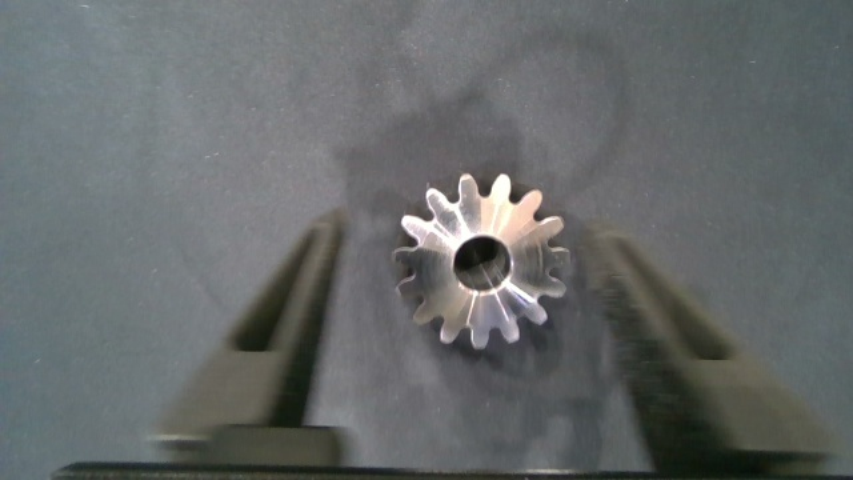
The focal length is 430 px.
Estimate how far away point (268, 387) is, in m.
0.071
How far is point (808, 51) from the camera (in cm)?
14.0
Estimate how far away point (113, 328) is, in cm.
15.4
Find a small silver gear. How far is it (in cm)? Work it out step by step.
Position in the image: (481, 260)
Edges: (464, 175), (494, 327)
Apparent span = √((494 − 464)² + (327 − 175)²) = 155 px
Physical span ≈ 4.4 cm
Distance = focal length × physical span / apparent span = 430 × 4.4 / 155 = 12.2 cm
